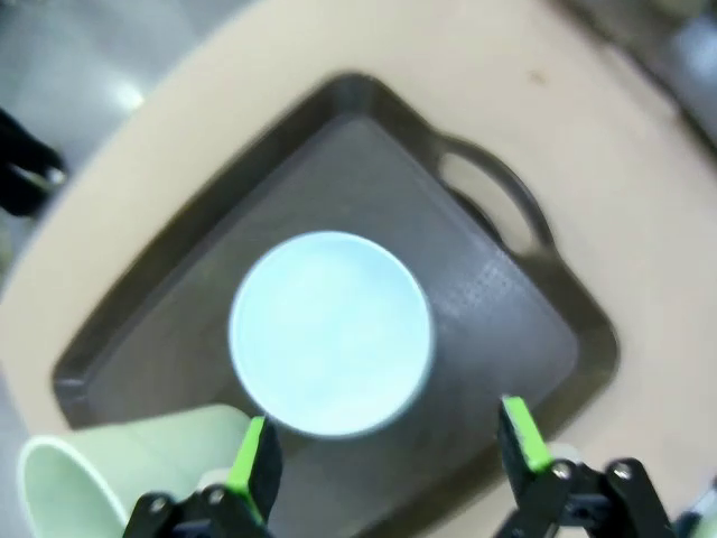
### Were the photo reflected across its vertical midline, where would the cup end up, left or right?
Right.

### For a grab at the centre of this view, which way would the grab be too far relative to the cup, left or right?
Right.

